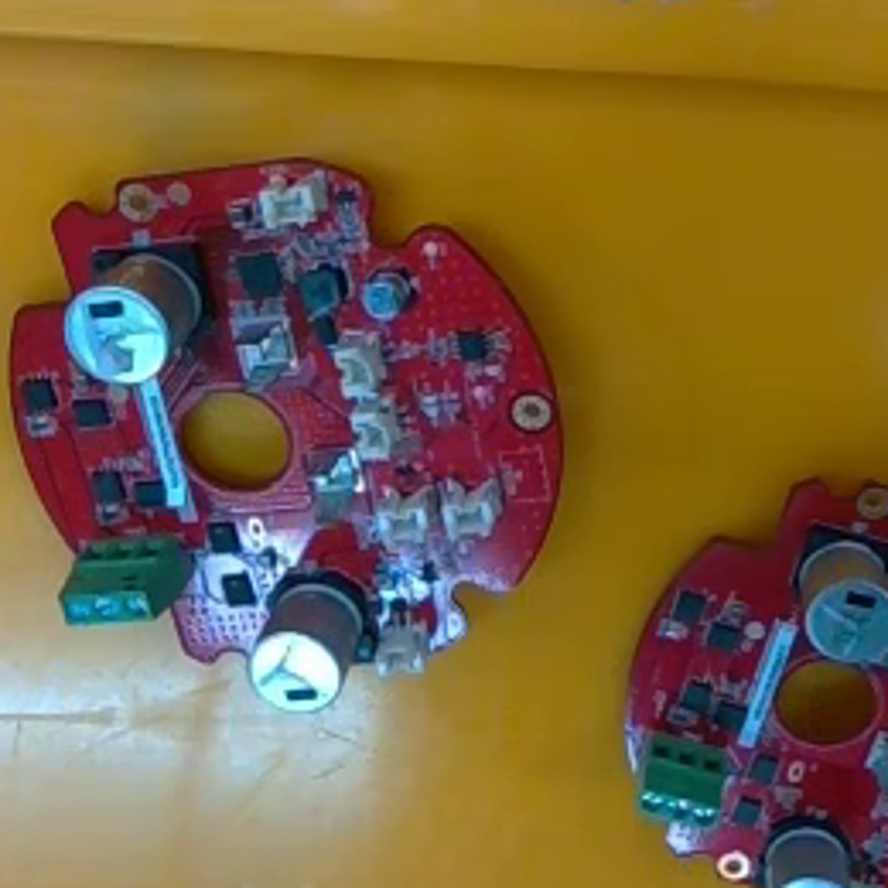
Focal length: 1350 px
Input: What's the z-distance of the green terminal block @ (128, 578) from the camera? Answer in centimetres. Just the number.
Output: 22.0
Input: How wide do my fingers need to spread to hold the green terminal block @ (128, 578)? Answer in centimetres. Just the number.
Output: 1.9
